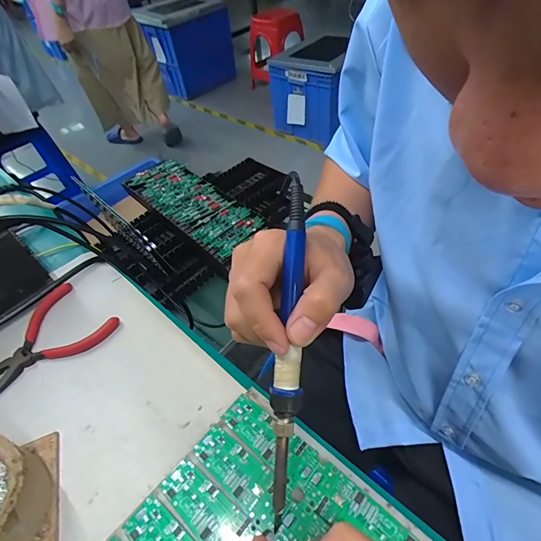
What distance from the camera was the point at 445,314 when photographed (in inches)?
12.38

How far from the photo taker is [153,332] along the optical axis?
0.337 metres

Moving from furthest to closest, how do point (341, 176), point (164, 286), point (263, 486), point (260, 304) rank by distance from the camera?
point (164, 286) > point (341, 176) > point (263, 486) > point (260, 304)

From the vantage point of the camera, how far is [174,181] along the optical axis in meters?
0.819

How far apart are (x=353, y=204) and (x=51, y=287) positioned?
0.331m

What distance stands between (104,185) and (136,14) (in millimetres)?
1407

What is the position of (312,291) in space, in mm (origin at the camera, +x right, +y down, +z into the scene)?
(26, 13, 218)

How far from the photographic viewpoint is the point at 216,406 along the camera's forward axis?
283mm

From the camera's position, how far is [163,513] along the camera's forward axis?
23.0 centimetres

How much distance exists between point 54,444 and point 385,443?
34.3cm

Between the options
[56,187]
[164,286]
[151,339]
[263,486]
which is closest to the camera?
[263,486]

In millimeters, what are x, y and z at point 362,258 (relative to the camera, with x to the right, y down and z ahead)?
(87, -12, 340)

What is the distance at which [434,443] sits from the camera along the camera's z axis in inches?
16.25

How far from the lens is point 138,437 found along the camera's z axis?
0.273 meters

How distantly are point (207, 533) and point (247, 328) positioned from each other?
127mm

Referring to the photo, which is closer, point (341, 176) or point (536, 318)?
point (536, 318)

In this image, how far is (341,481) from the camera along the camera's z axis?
0.232 metres

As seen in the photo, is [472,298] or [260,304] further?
[472,298]

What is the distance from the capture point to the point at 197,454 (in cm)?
25.1

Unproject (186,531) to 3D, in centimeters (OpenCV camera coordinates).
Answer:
(-5.2, 16.2, 22.2)

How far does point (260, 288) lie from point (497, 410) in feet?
0.825

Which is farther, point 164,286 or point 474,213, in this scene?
point 164,286

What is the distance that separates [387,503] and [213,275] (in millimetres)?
572
